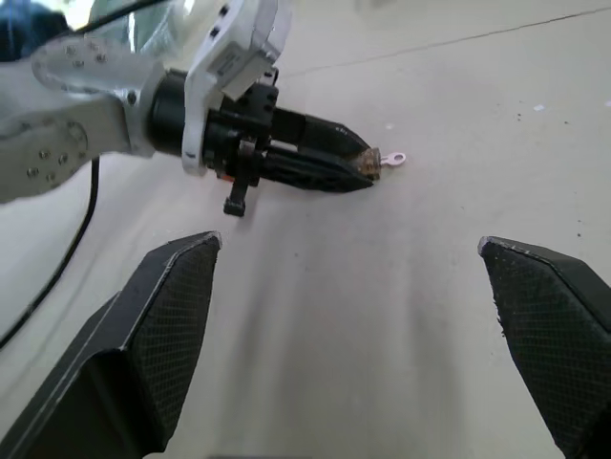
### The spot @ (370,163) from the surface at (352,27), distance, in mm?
200 millimetres

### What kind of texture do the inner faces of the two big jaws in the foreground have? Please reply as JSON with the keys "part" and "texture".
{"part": "inner faces of the foreground jaws", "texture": "fine ridged or grid-like"}

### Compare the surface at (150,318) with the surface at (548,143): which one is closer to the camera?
the surface at (150,318)

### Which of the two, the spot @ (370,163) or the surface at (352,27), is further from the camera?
the surface at (352,27)

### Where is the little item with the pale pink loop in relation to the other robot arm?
It is held between the tips of the arm's black fingers.

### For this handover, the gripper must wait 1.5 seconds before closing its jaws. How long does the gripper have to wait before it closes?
1.5 seconds

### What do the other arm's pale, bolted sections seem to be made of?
Metal or hard plastic

